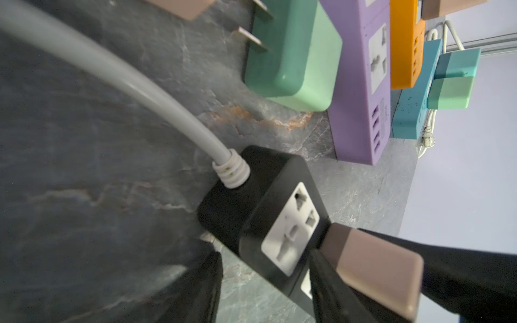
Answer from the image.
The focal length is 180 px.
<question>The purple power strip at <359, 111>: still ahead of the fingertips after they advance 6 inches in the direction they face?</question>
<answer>no</answer>
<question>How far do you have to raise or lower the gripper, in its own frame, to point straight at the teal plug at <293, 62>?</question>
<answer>The gripper's vertical error to the teal plug at <293, 62>, expressed in its own frame, is 3.4 inches up.</answer>
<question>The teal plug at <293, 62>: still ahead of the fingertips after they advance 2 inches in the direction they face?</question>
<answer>no</answer>
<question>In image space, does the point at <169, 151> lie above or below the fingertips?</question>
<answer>The point at <169, 151> appears above the fingertips in the 2D image.</answer>
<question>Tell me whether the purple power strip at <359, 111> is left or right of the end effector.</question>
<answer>Right for the purple power strip at <359, 111>.</answer>
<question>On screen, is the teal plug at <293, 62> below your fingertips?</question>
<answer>No.</answer>
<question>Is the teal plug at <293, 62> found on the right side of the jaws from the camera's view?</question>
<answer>yes</answer>
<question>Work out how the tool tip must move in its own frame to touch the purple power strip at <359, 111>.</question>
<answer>You'd move 2.9 inches to the right, 2.2 inches up and 2.8 inches forward.</answer>
